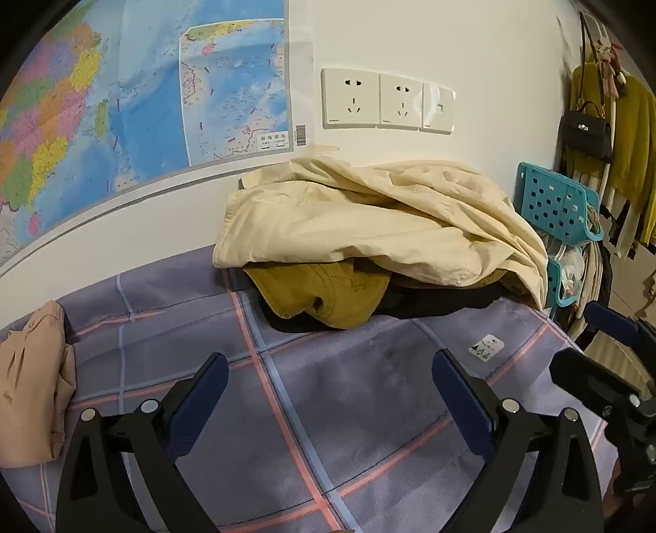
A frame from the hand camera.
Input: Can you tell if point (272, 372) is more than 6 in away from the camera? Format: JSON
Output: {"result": true}
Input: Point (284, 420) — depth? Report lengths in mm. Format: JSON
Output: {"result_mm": 189}
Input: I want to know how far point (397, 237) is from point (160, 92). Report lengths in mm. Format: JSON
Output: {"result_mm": 346}
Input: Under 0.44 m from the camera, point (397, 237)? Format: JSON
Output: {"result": true}
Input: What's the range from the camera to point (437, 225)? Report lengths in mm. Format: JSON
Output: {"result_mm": 256}
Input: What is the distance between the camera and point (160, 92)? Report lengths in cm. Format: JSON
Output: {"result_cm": 20.4}
